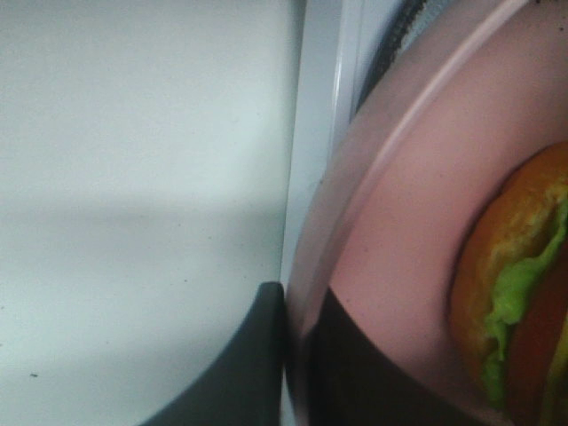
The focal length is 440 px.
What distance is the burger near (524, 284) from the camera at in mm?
125 millimetres

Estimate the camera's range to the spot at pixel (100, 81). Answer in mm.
156 millimetres

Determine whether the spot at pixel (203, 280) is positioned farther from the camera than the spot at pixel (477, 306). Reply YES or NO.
YES

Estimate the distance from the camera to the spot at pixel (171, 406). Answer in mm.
66 millimetres

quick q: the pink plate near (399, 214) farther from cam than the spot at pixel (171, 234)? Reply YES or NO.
NO

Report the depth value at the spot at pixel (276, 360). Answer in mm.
82 millimetres

